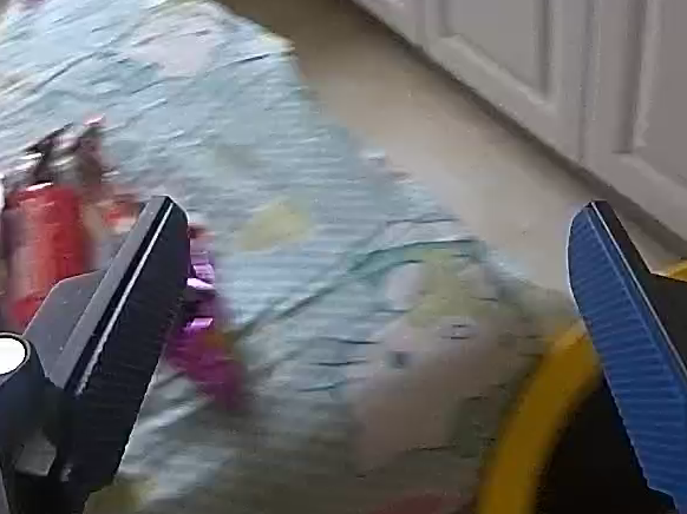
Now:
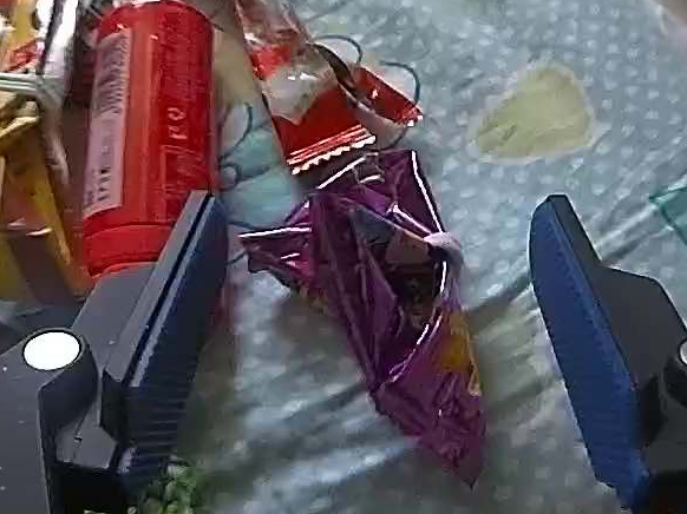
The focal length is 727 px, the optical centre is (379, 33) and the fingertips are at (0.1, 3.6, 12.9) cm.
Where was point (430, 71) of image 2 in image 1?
[213, 210]
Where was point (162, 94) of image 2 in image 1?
[54, 236]
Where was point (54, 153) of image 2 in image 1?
out of view
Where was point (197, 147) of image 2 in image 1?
[79, 261]
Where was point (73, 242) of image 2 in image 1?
[14, 308]
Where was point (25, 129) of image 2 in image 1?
out of view
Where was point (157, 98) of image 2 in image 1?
[51, 238]
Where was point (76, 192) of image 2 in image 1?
[10, 289]
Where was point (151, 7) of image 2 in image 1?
[43, 189]
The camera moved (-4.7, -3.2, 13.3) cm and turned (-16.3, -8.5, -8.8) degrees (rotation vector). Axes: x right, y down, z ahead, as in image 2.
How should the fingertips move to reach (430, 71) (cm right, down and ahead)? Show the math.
Same point in image 1: (213, 210)
Lens distortion: too large to triangulate
Estimated depth: about 20.8 cm
Right of the camera = (x - centre x) * depth / focal length = (430 - 379) * 20.8 / 727 = 1.5 cm
Down from the camera = (y - centre y) * depth / focal length = (71 - 33) * 20.8 / 727 = 1.1 cm
From the fingertips = (right, down, depth) - fingertips = (1.5, 1.1, 20.8) - (0.1, 3.6, 12.9) = (1.4, -2.5, 7.9) cm
Would the fingertips close on that exact spot? no
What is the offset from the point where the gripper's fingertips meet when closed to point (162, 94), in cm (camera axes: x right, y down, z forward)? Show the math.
Same point in image 1: (54, 236)
Lens distortion: too large to triangulate
Estimated depth: about 17.9 cm
Right of the camera: about -5.5 cm
Down from the camera: about 1.6 cm
From the fingertips = (right, down, depth) - fingertips = (-5.5, 1.6, 17.9) - (0.1, 3.6, 12.9) = (-5.6, -2.0, 5.0) cm
Would the fingertips close on that exact spot? no
